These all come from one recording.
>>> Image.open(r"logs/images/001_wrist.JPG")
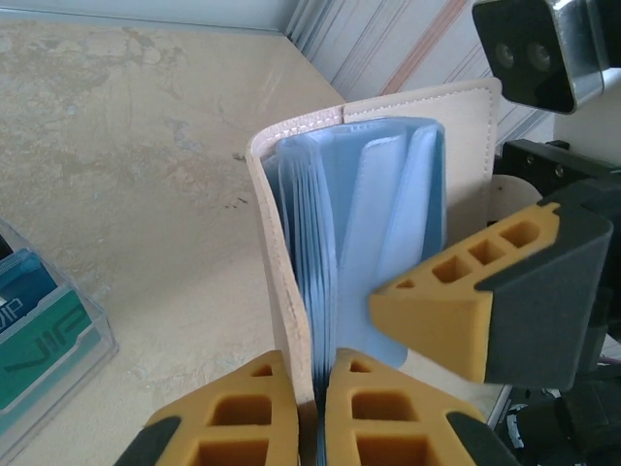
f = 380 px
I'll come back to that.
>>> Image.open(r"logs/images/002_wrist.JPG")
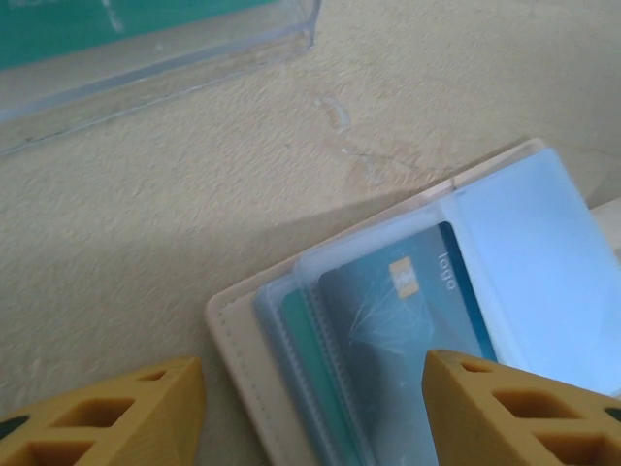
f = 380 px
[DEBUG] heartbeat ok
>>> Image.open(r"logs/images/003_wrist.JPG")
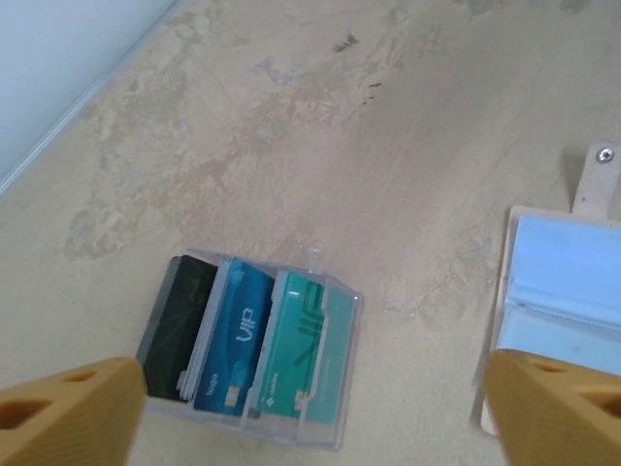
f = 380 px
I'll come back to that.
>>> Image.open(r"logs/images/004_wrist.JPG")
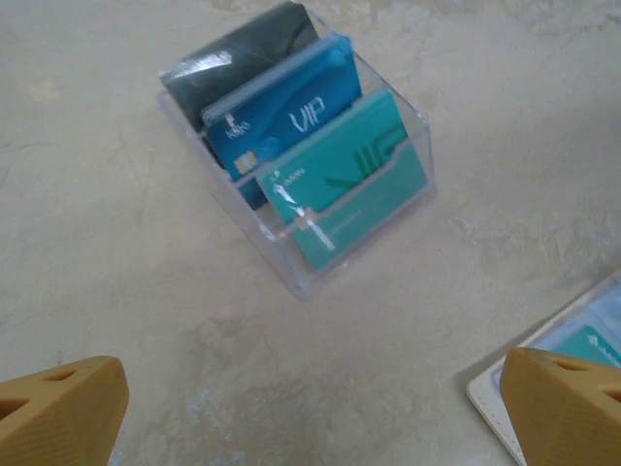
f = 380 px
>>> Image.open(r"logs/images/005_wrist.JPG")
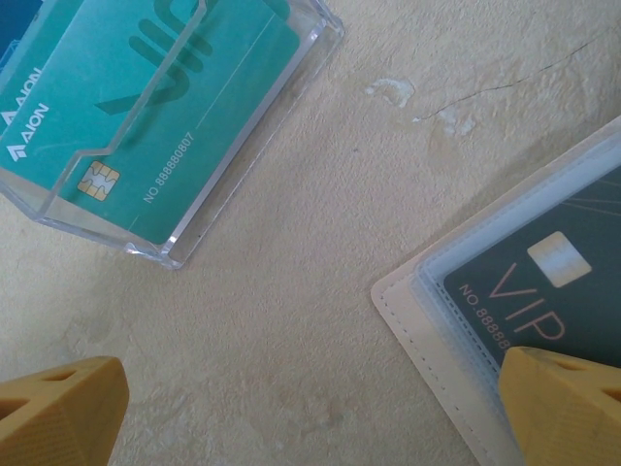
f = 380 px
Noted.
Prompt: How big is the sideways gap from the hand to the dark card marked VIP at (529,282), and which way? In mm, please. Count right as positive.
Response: +57

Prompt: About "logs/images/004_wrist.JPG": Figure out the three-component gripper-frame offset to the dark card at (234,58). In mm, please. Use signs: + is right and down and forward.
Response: -40, -66, +147

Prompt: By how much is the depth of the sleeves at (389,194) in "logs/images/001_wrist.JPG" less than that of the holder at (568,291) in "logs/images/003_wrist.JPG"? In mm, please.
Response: 143

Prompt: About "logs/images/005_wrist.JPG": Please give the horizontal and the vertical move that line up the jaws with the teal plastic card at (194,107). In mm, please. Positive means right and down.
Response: -37, -54

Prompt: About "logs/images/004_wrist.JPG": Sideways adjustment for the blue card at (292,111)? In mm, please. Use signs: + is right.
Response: -9

